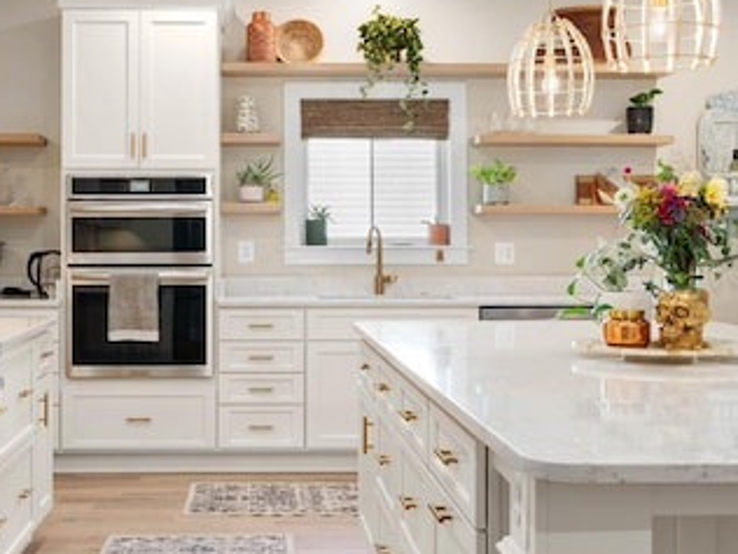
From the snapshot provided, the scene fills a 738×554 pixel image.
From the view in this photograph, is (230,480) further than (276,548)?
Yes

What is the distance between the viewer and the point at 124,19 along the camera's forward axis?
16.0 feet

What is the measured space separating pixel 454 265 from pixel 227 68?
1.76 m

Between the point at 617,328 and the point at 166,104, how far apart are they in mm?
3110

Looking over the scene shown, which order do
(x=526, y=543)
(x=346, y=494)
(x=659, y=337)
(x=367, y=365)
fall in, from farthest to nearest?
(x=346, y=494) > (x=367, y=365) > (x=659, y=337) > (x=526, y=543)

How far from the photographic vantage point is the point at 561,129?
5703mm

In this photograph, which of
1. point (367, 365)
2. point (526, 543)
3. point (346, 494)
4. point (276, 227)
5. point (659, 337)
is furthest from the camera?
point (276, 227)

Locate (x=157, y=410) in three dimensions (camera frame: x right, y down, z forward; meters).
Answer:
(-1.12, 0.70, 4.91)

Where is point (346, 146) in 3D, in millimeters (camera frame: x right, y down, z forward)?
(-139, -785, 5640)

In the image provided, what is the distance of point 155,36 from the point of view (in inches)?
194

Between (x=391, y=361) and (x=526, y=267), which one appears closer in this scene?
(x=391, y=361)

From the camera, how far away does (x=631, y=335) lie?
258 centimetres

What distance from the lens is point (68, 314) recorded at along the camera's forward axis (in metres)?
4.84

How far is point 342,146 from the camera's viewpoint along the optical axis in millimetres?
5633

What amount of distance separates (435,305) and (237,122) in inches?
61.9

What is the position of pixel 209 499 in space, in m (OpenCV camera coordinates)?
(-0.76, 1.05, 4.45)

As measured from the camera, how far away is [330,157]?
222 inches

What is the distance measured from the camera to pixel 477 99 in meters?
5.70

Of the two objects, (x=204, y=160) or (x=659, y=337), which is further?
(x=204, y=160)

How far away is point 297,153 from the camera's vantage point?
5556 mm

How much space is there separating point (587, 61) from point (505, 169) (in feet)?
7.62

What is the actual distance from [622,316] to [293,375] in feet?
8.77

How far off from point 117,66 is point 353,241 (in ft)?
5.61
